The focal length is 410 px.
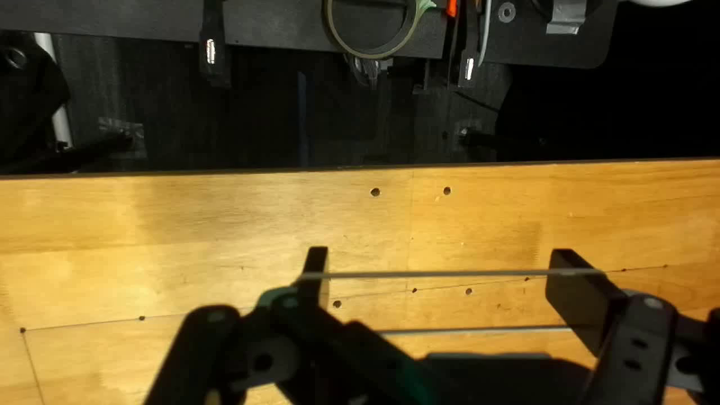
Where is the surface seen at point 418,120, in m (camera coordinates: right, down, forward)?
(0.175, -0.262, 1.285)

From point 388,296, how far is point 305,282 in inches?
13.87

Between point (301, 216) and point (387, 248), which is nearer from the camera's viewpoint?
point (301, 216)

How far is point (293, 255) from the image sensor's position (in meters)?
0.427

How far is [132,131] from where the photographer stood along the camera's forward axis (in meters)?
1.129

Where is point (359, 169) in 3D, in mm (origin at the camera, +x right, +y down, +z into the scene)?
(-3, -36, 418)

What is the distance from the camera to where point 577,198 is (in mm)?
488

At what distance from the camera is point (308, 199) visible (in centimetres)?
41.3

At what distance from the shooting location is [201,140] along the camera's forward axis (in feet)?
3.843

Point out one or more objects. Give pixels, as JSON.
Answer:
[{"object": "tape roll", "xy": [374, 54]}, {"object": "thin grey rubber band", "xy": [446, 274]}]

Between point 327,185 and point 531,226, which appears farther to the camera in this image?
point 531,226

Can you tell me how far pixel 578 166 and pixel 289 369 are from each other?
1.507 ft

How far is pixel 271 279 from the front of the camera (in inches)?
16.89

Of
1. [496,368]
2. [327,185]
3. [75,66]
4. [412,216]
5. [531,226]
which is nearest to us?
[496,368]

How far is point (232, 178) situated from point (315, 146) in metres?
0.868

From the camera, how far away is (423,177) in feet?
1.425

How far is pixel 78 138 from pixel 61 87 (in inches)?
5.24

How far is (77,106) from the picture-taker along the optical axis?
1088 mm
